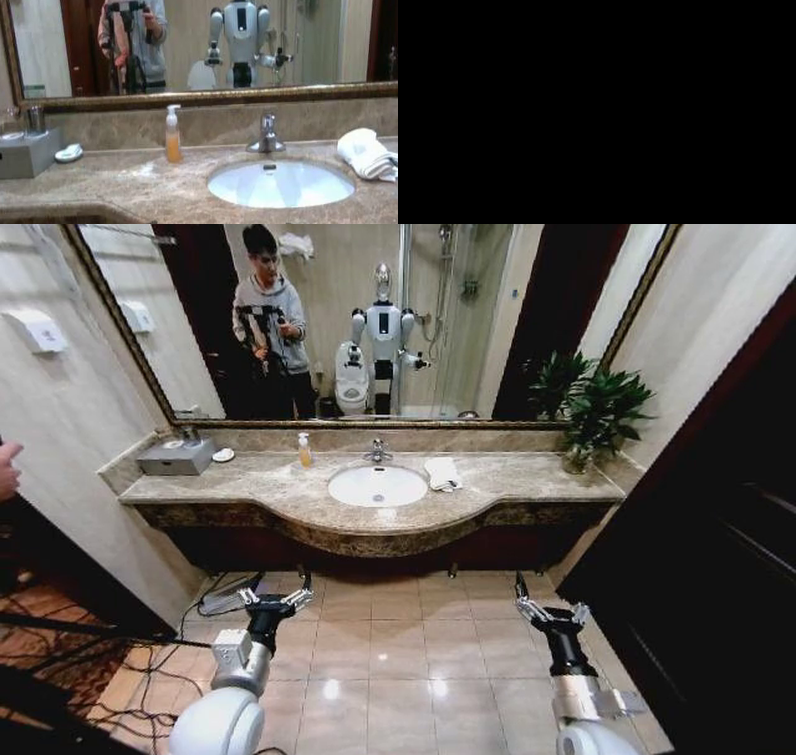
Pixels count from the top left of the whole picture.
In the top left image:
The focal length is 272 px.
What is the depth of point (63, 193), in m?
0.684
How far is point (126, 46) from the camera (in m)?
1.601
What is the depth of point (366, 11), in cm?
175.5
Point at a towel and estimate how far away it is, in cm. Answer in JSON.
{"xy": [367, 154], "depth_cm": 68.5}
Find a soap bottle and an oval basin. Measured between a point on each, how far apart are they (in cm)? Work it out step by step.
Soap bottle: at (173, 136), depth ≈ 82.0 cm
Oval basin: at (280, 182), depth ≈ 68.7 cm
Difference in the image plane ≈ 30.1 cm
Depth difference = 82.0 − 68.7 = 13.3 cm
Distance = √(difference in the image plane² + depth difference²) = √(30.1² + 13.3²) = 32.9 cm
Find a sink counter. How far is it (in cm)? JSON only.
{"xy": [147, 187], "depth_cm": 67.9}
